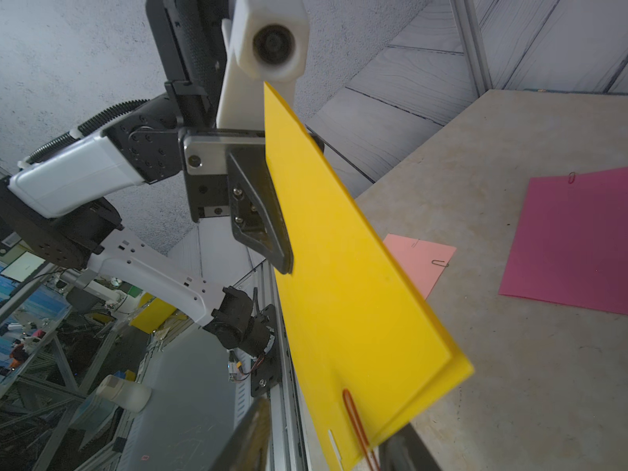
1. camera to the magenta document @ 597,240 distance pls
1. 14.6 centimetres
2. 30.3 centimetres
2. 30.3 centimetres
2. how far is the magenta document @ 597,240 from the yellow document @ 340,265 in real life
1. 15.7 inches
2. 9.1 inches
1. 15.7 inches
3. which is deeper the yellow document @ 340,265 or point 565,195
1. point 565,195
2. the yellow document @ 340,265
1. point 565,195
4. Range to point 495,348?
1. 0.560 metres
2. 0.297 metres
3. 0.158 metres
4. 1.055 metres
2. 0.297 metres
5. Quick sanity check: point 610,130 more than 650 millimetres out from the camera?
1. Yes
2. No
2. No
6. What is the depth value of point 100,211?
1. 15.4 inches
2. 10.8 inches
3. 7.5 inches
1. 15.4 inches
